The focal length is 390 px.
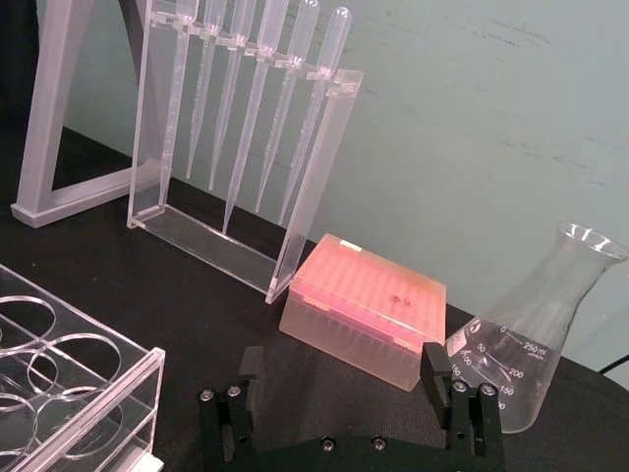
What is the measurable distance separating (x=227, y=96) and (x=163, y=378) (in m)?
0.201

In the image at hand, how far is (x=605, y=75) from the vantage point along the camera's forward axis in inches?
20.59

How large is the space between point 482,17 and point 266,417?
0.584 m

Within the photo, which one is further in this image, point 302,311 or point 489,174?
point 489,174

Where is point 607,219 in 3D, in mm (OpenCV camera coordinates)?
(458, -26, 597)

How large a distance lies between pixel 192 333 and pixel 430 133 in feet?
1.664

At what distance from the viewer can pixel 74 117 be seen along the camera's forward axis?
2.768 feet

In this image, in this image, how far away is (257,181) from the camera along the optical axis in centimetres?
75.8

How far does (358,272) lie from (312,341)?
65mm

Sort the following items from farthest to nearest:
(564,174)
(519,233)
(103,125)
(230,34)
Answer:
(103,125), (519,233), (564,174), (230,34)

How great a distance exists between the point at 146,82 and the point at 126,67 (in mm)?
557

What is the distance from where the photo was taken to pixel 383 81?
61.8 cm

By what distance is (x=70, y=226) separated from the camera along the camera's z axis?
0.331 metres

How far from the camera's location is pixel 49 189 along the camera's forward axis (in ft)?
1.023

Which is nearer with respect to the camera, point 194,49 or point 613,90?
point 613,90

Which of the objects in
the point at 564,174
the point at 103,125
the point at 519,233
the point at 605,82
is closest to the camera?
the point at 605,82

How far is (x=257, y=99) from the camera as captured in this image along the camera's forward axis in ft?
0.926

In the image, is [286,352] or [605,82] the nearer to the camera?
[286,352]

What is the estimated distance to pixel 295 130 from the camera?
696 millimetres

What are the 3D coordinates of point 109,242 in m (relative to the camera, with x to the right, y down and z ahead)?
(-0.176, 0.005, 0.332)

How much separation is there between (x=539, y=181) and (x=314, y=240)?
408mm

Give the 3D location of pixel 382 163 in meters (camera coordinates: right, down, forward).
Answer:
(0.120, -0.127, 0.674)

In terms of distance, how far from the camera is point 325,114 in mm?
254
